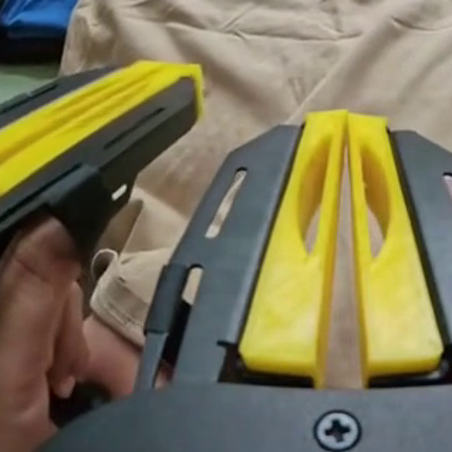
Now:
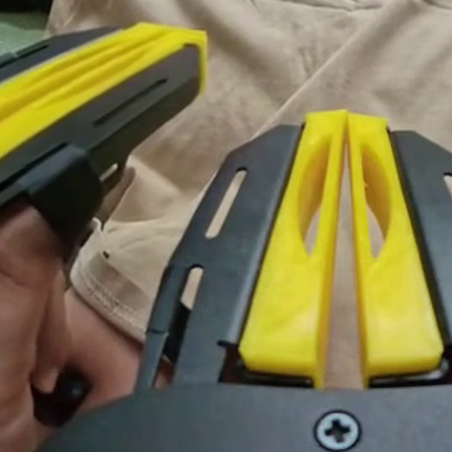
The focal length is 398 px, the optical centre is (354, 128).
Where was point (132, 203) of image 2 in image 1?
[142, 234]
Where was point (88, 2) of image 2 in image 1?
[95, 50]
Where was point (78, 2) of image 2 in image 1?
[86, 51]
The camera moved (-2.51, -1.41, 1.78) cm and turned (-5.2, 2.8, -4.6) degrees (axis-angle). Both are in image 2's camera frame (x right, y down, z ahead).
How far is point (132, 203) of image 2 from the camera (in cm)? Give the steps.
In image 1: (142, 234)
Lens distortion: too large to triangulate
Depth by eye ≈ 29.9 cm
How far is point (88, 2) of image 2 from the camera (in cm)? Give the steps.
In image 1: (95, 50)
Lens distortion: too large to triangulate
Depth by eye ≈ 33.8 cm
